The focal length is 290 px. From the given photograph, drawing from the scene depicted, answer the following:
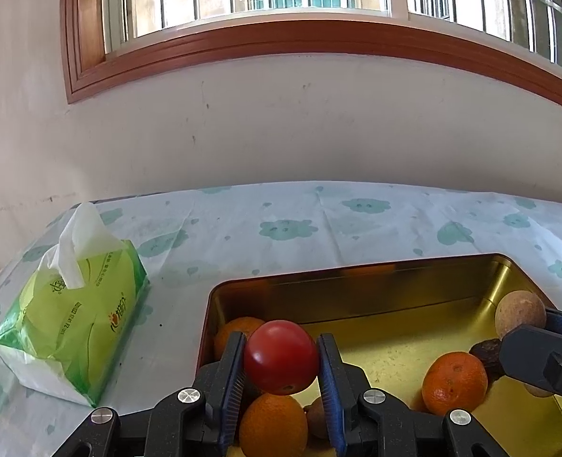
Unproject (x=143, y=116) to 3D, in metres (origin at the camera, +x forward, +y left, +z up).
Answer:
(0.551, 0.293, 0.249)

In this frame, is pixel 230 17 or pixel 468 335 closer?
pixel 468 335

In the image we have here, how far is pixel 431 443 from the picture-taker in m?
0.055

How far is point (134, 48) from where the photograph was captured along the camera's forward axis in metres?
0.547

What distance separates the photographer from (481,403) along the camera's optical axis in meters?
0.131

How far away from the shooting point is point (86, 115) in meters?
0.552

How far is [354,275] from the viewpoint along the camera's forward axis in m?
0.188

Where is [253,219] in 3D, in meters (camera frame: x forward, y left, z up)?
(0.358, 0.034, 0.011)

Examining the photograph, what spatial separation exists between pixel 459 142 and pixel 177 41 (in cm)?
59.2

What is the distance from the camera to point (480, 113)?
46.0 cm

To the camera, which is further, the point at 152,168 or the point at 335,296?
the point at 152,168

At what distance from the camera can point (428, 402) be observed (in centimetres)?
12.8

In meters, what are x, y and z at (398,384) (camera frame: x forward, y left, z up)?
(0.156, -0.076, -0.097)

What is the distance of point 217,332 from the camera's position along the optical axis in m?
0.168

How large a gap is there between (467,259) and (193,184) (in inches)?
21.87

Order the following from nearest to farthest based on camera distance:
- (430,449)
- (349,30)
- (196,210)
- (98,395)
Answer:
(430,449) → (98,395) → (196,210) → (349,30)

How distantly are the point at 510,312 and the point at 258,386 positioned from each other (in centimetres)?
10.0

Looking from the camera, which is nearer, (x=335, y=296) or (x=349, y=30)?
(x=335, y=296)

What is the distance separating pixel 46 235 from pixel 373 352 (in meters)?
0.508

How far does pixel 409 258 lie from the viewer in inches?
10.87

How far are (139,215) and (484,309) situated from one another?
44.0cm

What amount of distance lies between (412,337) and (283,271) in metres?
0.129

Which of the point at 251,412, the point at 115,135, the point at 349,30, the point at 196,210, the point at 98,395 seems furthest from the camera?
the point at 115,135
